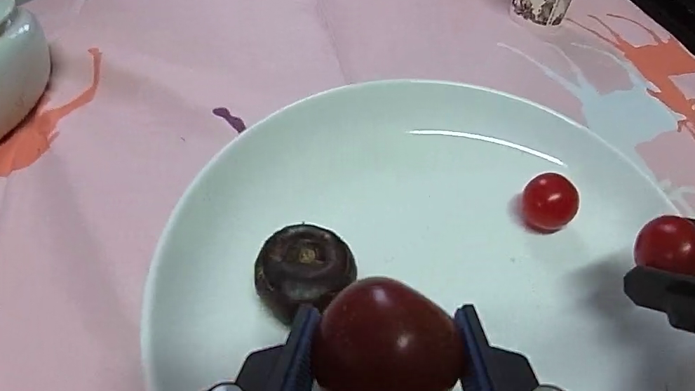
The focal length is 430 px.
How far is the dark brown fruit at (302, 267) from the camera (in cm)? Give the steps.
Actual size ≈ 4.0 cm
Endpoints: (264, 304), (336, 235)
Size in the image = √((336 − 264)² + (304 − 235)²) = 100 px
Depth = focal length × actual size / size in the image = 430 × 4.0 / 100 = 17.2 cm
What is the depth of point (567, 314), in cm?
18.5
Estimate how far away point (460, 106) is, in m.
0.239
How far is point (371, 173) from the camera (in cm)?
22.0
